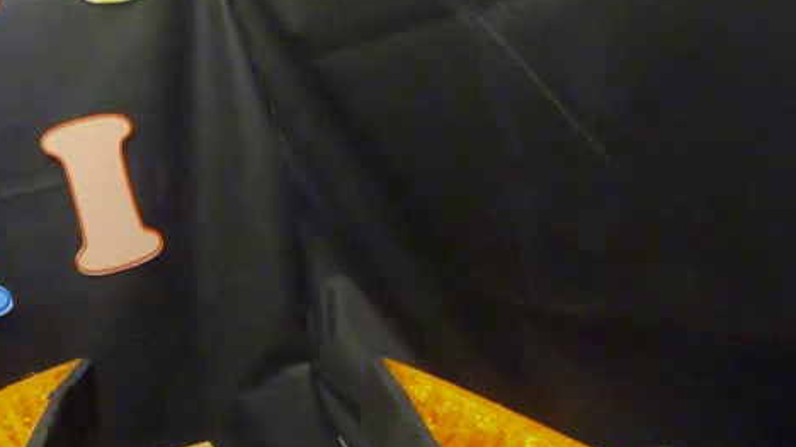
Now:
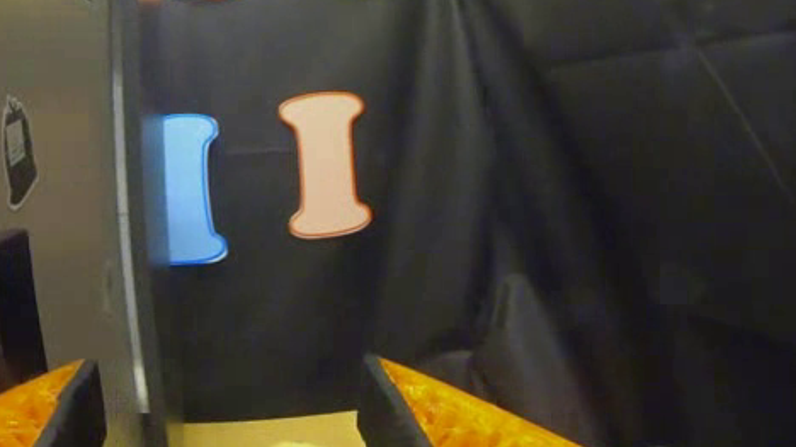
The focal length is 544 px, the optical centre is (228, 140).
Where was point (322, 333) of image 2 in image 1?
[140, 370]
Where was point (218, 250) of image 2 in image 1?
[2, 302]
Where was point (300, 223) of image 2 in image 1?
[86, 260]
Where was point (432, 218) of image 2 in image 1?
[234, 232]
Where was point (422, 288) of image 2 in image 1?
[239, 306]
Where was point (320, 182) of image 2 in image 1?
[100, 213]
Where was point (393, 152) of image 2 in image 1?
[177, 168]
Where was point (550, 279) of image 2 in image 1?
[369, 283]
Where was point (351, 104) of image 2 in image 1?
[118, 125]
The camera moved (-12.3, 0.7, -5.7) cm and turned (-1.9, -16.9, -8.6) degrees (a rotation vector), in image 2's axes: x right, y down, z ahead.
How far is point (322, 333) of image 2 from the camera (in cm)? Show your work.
Same point in image 1: (140, 370)
Lens distortion: too large to triangulate
Depth by eye ≈ 92.4 cm
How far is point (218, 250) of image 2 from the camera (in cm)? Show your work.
Same point in image 1: (2, 302)
Lens distortion: too large to triangulate
Depth by eye ≈ 89.3 cm
